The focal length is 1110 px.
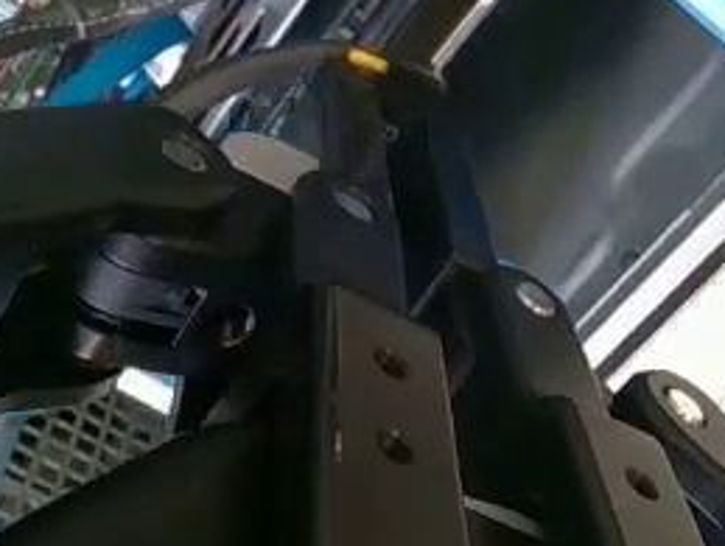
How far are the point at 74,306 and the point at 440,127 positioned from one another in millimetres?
60

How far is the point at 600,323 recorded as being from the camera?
0.185m

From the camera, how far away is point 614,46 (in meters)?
0.233

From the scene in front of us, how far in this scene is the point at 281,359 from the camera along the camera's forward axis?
0.099 metres

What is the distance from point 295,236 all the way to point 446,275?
0.078ft

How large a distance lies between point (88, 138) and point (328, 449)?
4.1cm

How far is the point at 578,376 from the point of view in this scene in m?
0.114

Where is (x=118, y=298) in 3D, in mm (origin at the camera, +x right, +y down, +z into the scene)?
(-24, 2, 108)

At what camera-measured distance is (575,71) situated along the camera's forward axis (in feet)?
0.797

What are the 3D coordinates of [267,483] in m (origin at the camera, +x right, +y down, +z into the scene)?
(-0.007, 0.016, 0.088)

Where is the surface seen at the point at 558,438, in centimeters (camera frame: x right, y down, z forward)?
(1.7, 1.5, 10.0)

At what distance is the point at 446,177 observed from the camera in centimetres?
14.0

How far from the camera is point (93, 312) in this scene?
0.109 meters

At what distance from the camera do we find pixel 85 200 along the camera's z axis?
0.097 metres

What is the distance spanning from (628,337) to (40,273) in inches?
4.28

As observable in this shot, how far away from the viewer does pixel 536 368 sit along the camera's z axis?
0.368 feet
